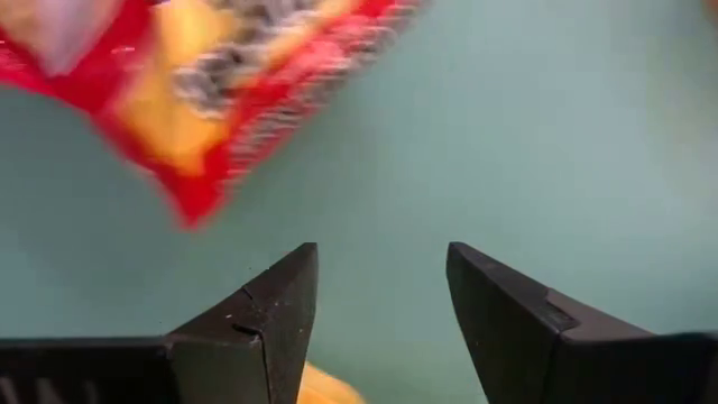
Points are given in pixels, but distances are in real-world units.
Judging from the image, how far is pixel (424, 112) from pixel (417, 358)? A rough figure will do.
4 inches
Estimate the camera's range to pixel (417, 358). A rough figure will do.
6 inches
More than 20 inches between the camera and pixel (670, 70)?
no
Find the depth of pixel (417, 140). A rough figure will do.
6 inches
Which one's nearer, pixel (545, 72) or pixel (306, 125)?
pixel (306, 125)
